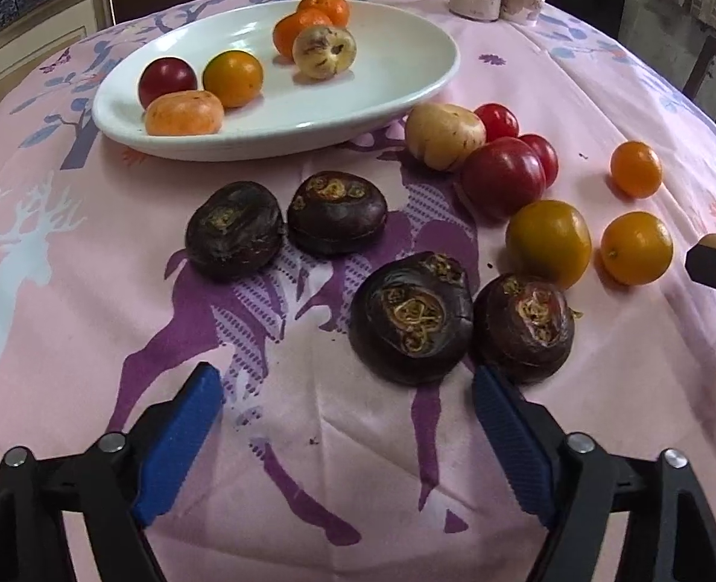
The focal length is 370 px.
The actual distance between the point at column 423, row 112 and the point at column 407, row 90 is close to 61 millimetres.
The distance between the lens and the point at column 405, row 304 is 121 millimetres.
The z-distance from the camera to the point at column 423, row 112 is 160 millimetres.
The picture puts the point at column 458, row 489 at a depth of 107 millimetres.
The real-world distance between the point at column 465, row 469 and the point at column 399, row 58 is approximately 268 millimetres.
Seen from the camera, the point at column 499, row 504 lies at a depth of 103 millimetres.
